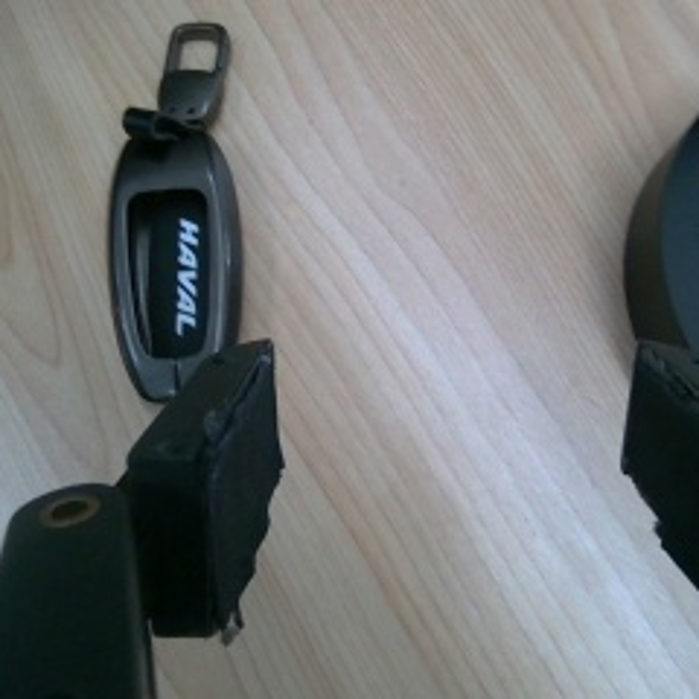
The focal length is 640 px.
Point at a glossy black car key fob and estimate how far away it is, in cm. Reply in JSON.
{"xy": [173, 228], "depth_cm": 19.7}
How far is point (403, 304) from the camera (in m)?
0.212
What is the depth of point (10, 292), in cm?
20.7
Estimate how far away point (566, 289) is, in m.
0.215
